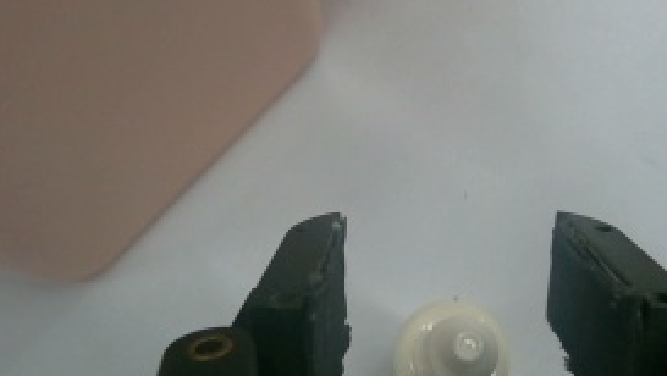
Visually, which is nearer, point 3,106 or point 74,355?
point 3,106

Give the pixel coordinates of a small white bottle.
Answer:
(450, 360)

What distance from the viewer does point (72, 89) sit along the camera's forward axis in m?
0.14

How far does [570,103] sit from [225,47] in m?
0.14

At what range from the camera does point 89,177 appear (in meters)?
0.17

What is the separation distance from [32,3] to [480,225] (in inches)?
5.87

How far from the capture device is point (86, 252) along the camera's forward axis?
19.0 centimetres

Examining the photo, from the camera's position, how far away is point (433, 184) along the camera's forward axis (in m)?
0.20

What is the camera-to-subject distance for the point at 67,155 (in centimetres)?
15.6

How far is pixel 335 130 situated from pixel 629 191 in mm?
118

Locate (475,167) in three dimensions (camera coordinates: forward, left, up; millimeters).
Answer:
(206, -56, 8)

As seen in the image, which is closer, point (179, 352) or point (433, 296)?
point (179, 352)

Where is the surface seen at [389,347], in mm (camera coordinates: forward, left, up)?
(184, -20, -57)

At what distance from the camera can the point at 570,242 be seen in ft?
0.28

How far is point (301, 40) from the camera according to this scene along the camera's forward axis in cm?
20.9

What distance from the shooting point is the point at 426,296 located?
189mm

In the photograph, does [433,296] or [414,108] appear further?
[414,108]
